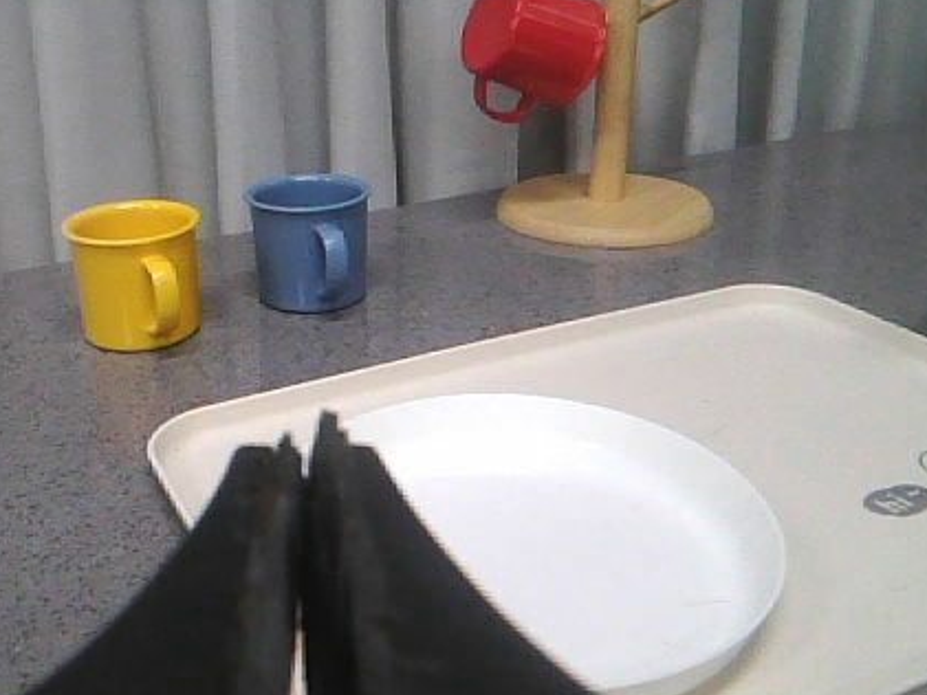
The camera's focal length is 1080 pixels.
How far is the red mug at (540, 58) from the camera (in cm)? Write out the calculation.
Physical size ~ 9.2 cm
Opposite edges: (463, 37), (595, 73)
Size in the image = sqrt((595 - 463)**2 + (73 - 37)**2) = 137 px
Distance from the camera = focal length * physical size / size in the image = 1080 * 9.2 / 137 = 72.5 cm
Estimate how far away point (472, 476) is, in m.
0.456
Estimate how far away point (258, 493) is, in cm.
10.7
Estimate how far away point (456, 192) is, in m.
0.870
